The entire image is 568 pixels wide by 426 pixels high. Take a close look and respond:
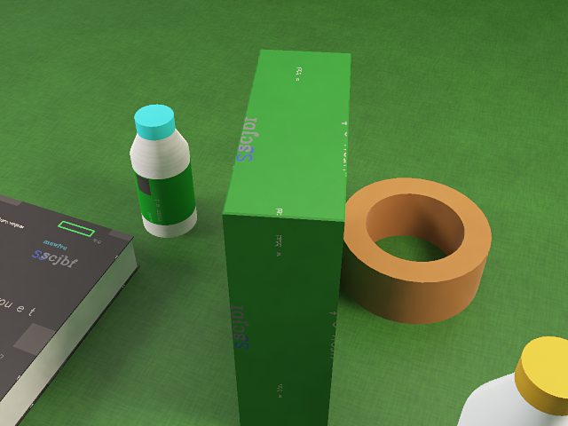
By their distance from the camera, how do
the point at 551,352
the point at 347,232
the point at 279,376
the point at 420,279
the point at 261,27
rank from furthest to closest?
the point at 261,27, the point at 347,232, the point at 420,279, the point at 279,376, the point at 551,352

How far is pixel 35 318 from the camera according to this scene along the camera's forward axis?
0.47 metres

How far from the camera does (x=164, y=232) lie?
1.892 feet

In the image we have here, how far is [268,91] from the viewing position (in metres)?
0.39

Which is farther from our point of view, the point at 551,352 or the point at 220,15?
the point at 220,15

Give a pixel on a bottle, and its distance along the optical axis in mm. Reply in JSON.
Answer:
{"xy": [162, 173], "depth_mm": 533}

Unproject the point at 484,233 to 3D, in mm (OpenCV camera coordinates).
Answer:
(153, 16, 517)

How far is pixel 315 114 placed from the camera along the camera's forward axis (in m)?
0.38

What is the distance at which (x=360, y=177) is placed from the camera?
0.64 m

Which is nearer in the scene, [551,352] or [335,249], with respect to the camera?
[551,352]

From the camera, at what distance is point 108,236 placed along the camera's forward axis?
0.53 metres

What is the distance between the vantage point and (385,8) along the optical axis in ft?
2.94

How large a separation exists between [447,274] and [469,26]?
1.585 ft

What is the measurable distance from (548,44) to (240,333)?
0.63 m

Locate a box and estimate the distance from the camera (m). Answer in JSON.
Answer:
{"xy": [287, 236], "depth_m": 0.323}

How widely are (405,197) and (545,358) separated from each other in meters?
0.28

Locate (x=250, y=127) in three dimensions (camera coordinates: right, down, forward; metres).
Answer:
(-0.018, -0.046, 0.367)

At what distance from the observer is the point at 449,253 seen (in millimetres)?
561

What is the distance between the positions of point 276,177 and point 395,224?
0.26 m
